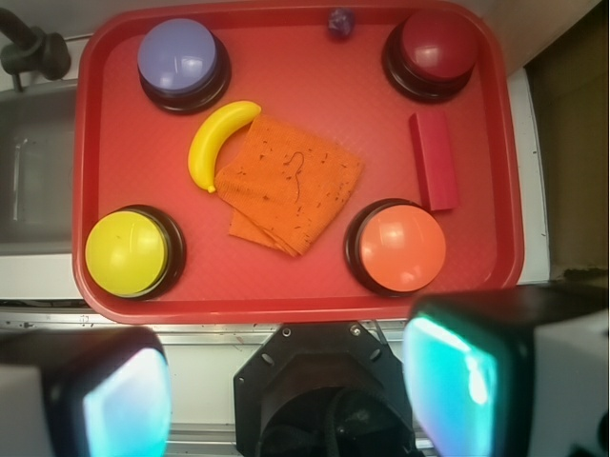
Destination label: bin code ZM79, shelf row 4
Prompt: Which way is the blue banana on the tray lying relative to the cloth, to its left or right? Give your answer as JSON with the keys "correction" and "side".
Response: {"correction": "The banana is yellow, not blue.", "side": "left"}

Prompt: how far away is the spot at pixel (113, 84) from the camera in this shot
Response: 298 mm

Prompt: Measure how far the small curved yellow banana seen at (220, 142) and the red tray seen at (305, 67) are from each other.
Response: 115 mm

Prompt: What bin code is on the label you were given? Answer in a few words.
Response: Bin code ZM79

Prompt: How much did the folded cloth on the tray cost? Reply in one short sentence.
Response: I can't tell its price from a photo.

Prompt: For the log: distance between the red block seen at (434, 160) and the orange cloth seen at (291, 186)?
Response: 134 mm

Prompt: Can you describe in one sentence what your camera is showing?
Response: I'm looking down at a red tray holding round buttons on dark bases, a folded cloth, a toy banana, a long block and a small purple object, with glowing parts of a gripper at the bottom edge.

